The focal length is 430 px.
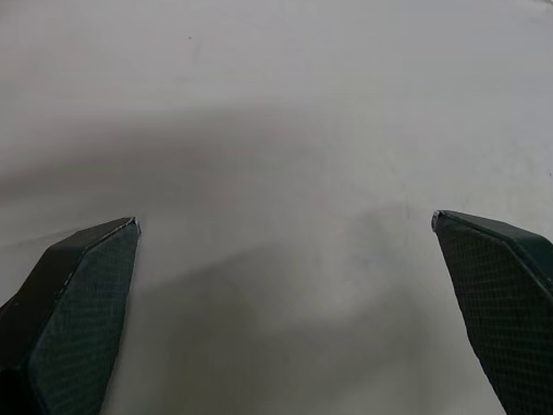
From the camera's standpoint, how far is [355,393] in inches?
3.94

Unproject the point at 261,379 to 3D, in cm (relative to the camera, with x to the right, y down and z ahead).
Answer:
(-0.3, 3.8, 9.6)

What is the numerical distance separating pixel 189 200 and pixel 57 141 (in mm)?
40

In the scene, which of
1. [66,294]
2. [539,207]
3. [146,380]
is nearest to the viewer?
[66,294]

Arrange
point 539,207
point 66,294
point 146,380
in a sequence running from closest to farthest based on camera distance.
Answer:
1. point 66,294
2. point 146,380
3. point 539,207

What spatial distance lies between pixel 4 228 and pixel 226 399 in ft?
0.21

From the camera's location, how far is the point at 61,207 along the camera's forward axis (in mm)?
104

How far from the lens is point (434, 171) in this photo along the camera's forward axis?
147 millimetres

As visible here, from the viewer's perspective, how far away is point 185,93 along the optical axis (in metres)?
0.14

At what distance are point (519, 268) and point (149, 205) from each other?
8.4 cm

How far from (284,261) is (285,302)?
0.036 ft

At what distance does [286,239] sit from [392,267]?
31 millimetres

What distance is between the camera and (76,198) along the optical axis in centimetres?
10.6

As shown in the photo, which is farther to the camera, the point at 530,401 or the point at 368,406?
the point at 368,406

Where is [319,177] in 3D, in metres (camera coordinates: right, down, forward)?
(0.013, -0.009, 0.132)

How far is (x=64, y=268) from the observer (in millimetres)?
67

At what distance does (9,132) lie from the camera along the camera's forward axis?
0.365ft

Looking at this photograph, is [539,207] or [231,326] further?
[539,207]

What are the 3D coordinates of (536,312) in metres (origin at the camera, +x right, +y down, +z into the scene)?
(0.040, 0.016, 0.066)

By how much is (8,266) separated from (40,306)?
1.62 inches

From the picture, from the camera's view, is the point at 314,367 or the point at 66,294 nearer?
the point at 66,294

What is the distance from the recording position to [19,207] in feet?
0.33

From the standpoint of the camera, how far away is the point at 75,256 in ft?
0.23
